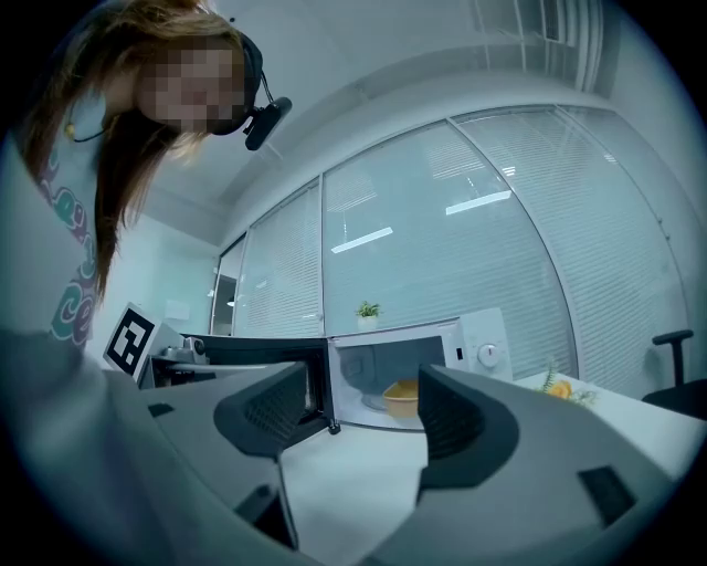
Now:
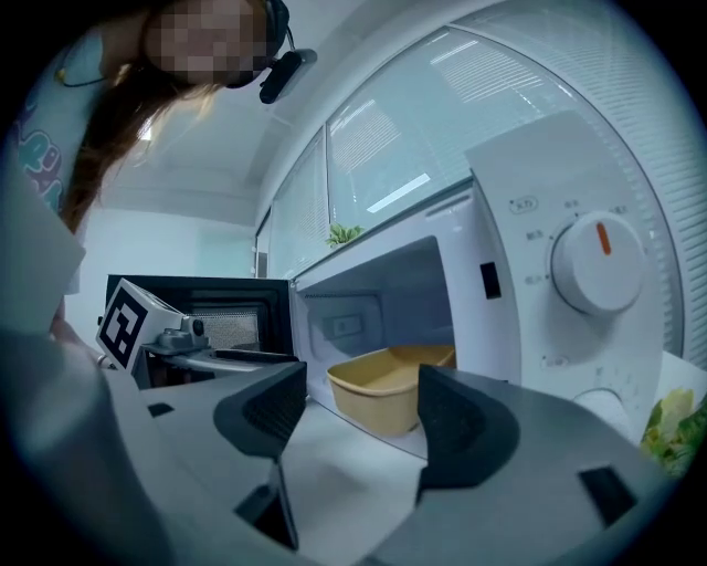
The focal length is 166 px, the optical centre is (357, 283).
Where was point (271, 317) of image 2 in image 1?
[317, 367]
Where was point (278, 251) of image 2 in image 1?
[252, 280]
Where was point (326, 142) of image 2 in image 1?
[322, 193]
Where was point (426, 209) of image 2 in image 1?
[438, 324]
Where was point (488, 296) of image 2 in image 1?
[458, 359]
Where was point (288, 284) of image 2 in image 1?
[327, 341]
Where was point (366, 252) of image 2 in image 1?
[405, 335]
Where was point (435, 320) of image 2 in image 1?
[413, 362]
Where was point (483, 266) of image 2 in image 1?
[457, 349]
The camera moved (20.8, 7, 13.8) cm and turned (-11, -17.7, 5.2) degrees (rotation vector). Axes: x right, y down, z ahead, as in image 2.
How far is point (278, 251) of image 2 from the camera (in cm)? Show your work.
Same point in image 1: (252, 280)
Lens distortion: too large to triangulate
Depth by eye ≈ 135.9 cm
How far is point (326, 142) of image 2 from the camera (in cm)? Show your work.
Same point in image 1: (322, 193)
Lens distortion: too large to triangulate
Depth by eye ≈ 90.3 cm
